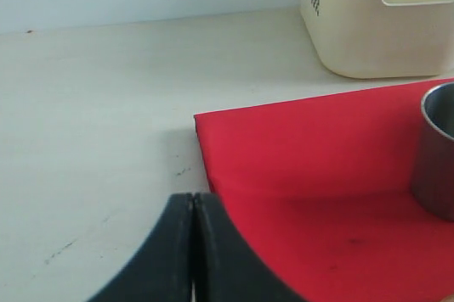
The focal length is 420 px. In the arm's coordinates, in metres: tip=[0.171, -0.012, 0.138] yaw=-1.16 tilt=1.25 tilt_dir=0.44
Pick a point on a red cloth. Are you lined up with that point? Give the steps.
Red cloth: pixel (309, 174)
Spot straight below the gripper: below the image
Gap right in the image: about 0.083 m
Gap up in the image: about 0.167 m
Image right, in the arm's axes = (cos(yaw), sin(yaw)) = (cos(-1.16), sin(-1.16)) = (0.399, -0.917)
Image up, in the arm's axes = (-sin(yaw), cos(yaw)) = (0.917, 0.399)
Move = gap right * image right + gap up * image up = 0.083 * (0.399, -0.917) + 0.167 * (0.917, 0.399) = (0.186, -0.009) m
New position = tip + move = (0.171, -0.012) + (0.186, -0.009) = (0.357, -0.021) m
Distance to move = sqrt(0.186^2 + (-0.009)^2) = 0.186 m
Lined up (within 0.02 m)? 0.186 >= 0.02, so no
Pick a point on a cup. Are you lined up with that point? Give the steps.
Cup: pixel (437, 184)
Spot straight below the gripper: below the image
Gap right in the image: about 0.160 m
Gap up in the image: about 0.127 m
Image right, in the arm's axes = (cos(yaw), sin(yaw)) = (cos(-1.16), sin(-1.16)) = (0.399, -0.917)
Image up, in the arm's axes = (-sin(yaw), cos(yaw)) = (0.917, 0.399)
Move = gap right * image right + gap up * image up = 0.160 * (0.399, -0.917) + 0.127 * (0.917, 0.399) = (0.180, -0.096) m
New position = tip + move = (0.171, -0.012) + (0.180, -0.096) = (0.351, -0.108) m
Distance to move = sqrt(0.180^2 + (-0.096)^2) = 0.204 m
Lined up (within 0.02 m)? 0.204 >= 0.02, so no
